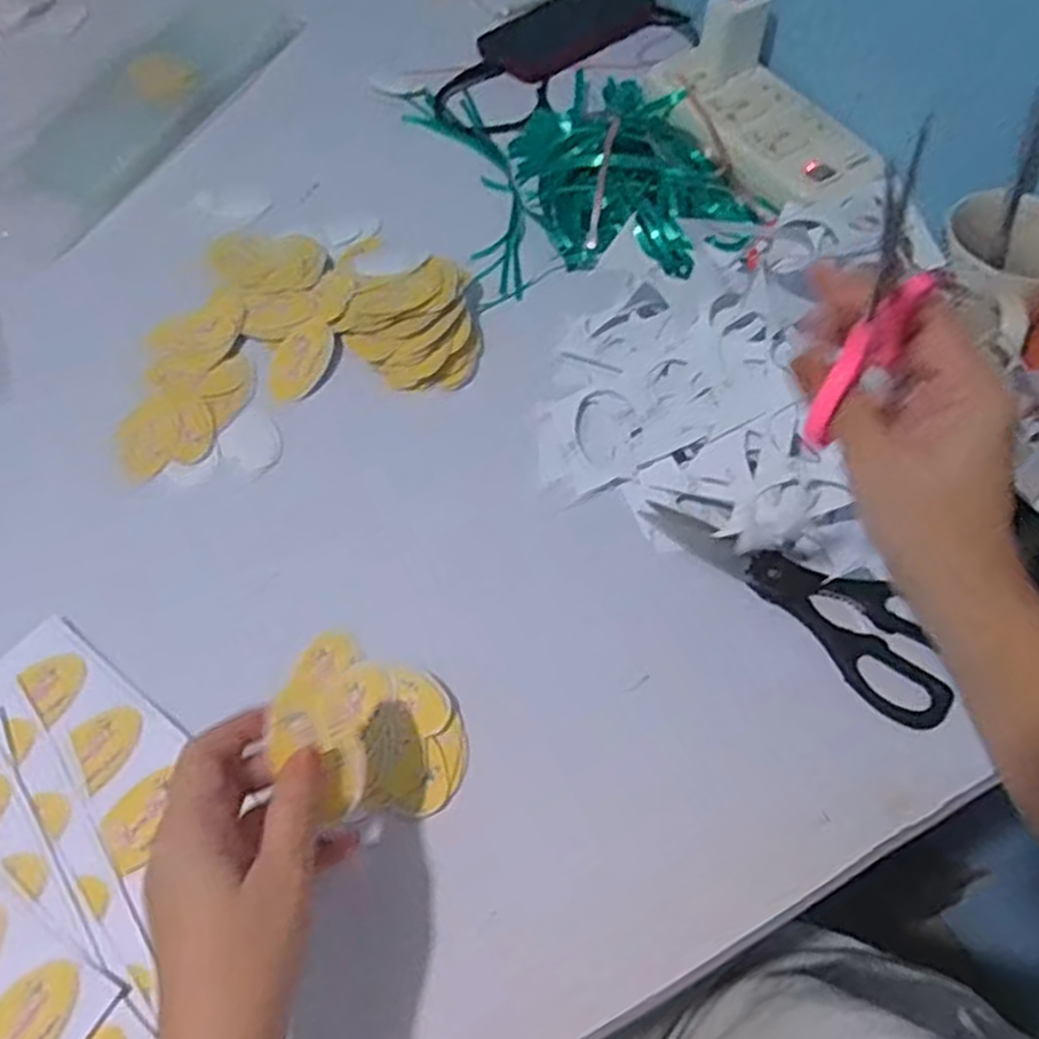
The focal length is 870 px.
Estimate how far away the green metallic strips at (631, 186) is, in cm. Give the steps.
Edge pixels: (473, 257), (760, 217)
True size across the view ≈ 23.0 cm
Size in pixels = √((760 - 473)² + (257 - 217)²) = 290 px
Depth = focal length × true size / size in pixels = 870 × 23.0 / 290 = 69.0 cm
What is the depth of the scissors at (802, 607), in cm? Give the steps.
Edge pixels: (657, 503), (930, 729)
True size across the view ≈ 20.0 cm
Size in pixels = √((930 - 657)² + (729 - 503)²) = 354 px
Depth = focal length × true size / size in pixels = 870 × 20.0 / 354 = 49.2 cm
